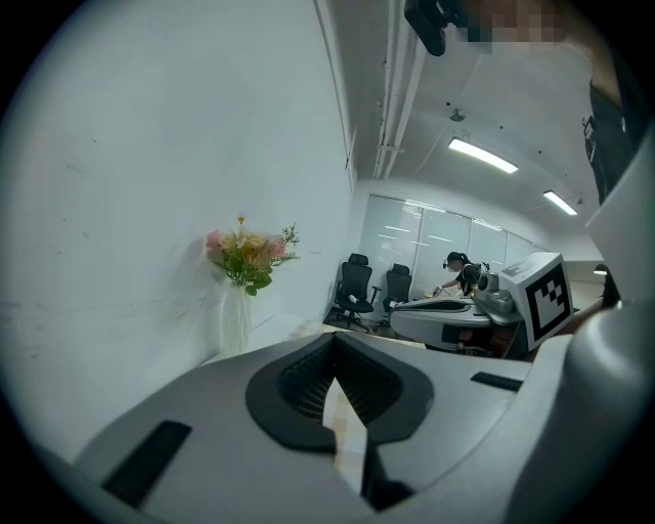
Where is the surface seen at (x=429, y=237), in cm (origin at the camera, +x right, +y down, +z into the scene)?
(177.9, -38.7, 245.2)

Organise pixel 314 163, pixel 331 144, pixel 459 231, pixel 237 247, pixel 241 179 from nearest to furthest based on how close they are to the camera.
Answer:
pixel 237 247, pixel 241 179, pixel 314 163, pixel 331 144, pixel 459 231

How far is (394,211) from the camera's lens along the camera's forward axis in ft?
8.535

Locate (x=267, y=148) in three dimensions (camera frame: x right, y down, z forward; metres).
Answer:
(-0.195, -0.351, 0.407)

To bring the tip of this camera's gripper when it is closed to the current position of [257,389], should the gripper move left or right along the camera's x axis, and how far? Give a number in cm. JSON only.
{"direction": "left", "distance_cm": 3.7}

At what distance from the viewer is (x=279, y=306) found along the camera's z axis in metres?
0.705

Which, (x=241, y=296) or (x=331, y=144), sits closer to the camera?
(x=241, y=296)

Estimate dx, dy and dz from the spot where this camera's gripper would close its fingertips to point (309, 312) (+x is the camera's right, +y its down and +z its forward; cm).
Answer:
(-17.4, 39.6, 114.7)

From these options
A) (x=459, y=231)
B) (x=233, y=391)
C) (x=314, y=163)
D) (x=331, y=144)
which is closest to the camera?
(x=233, y=391)

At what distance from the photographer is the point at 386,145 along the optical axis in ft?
6.112

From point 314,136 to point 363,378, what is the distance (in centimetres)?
98.6

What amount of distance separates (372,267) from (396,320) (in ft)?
8.243

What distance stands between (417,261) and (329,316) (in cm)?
176.1

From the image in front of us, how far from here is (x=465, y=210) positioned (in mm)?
2293

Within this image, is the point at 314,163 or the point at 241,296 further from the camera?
the point at 314,163

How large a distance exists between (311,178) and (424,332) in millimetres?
885

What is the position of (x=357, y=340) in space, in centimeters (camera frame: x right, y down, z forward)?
(1.8, 5.2, 9.1)

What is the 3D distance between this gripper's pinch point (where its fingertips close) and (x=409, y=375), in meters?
0.062

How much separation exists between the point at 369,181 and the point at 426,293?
2293mm

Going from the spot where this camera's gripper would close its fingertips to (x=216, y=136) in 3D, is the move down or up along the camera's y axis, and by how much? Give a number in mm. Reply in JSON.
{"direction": "up", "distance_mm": 324}

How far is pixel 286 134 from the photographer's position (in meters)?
0.473

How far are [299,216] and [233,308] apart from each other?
1.834ft

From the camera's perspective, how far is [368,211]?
2.696 m

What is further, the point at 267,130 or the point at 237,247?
the point at 267,130

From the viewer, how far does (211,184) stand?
0.266 meters

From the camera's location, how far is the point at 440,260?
2.383 meters

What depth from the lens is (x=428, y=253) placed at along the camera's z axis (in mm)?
2439
